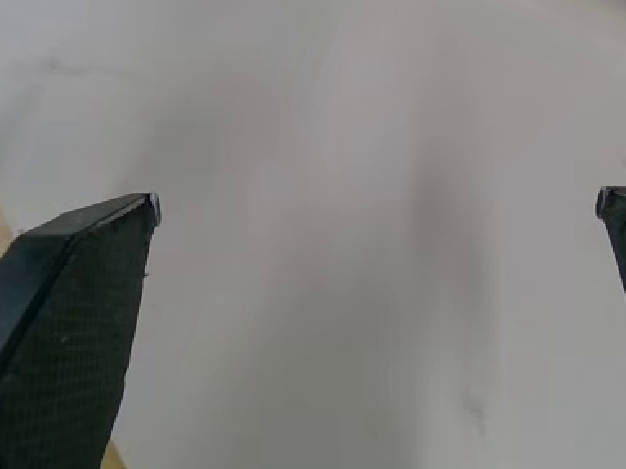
The distance from the camera to the spot at pixel <397, 312> comes out to 18.5cm.
Between the spot at pixel <430, 378> and the spot at pixel <102, 422>, the one that comes first in depth is the spot at pixel <102, 422>.
In camera coordinates, the spot at pixel <18, 263> has a depth of 7.5cm.
